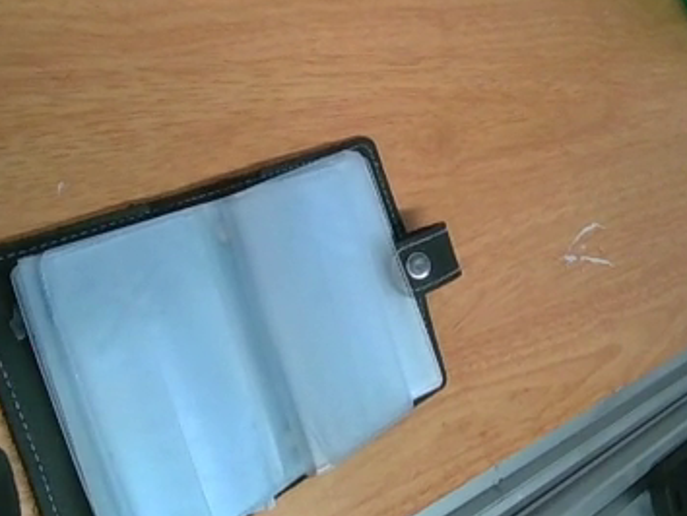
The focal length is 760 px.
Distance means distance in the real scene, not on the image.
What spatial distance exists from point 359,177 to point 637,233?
0.216 meters

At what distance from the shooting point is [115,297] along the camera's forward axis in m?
0.214

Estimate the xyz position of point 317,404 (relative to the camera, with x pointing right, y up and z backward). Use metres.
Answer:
(-0.008, -0.048, -0.252)

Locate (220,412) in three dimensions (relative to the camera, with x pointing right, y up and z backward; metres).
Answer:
(-0.037, -0.046, -0.232)

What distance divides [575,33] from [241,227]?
9.82 inches

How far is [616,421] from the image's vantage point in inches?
15.40

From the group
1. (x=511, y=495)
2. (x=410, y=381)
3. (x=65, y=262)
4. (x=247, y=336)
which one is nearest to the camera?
(x=65, y=262)

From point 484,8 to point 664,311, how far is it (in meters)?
0.206

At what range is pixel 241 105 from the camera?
260mm

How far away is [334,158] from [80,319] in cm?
10.8

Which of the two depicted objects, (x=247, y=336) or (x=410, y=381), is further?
(x=410, y=381)

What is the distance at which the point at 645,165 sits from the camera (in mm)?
435

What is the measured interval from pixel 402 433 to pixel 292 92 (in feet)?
0.443

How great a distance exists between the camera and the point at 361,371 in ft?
0.870

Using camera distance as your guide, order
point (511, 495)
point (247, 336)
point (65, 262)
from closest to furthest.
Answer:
point (65, 262), point (247, 336), point (511, 495)

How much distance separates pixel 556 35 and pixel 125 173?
25.3 centimetres

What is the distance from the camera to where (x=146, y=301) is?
0.220m

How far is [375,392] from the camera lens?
0.880 feet

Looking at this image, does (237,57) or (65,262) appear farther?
(237,57)

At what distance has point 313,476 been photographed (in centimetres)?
26.5

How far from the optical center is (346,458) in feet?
0.901

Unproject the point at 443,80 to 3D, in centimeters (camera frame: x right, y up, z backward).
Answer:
(4.4, 7.8, -32.8)

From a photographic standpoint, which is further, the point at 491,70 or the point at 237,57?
the point at 491,70
